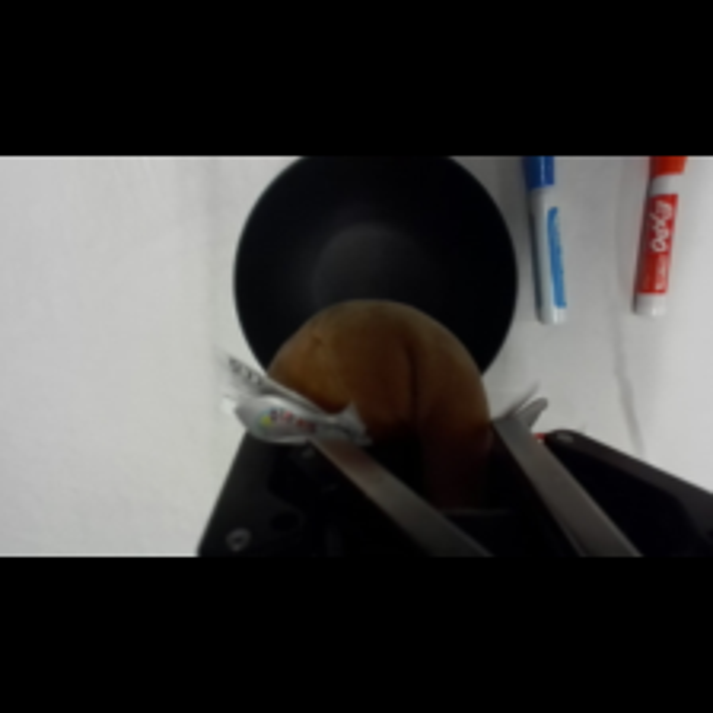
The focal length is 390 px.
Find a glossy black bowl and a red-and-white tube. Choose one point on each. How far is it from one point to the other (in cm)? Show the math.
Glossy black bowl: pixel (424, 233), depth ≈ 27.8 cm
Red-and-white tube: pixel (666, 173), depth ≈ 25.6 cm
Offset in the image plane ≈ 16.0 cm
Depth offset = 27.8 - 25.6 = 2.2 cm
Straight-line distance = √(offset in the image plane² + depth offset²) = √(16.0² + 2.2²) = 16.2 cm
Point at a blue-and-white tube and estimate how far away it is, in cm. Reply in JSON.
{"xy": [539, 176], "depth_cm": 25.8}
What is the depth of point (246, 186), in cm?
28.6
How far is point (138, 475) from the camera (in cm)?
34.9
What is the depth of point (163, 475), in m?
0.35
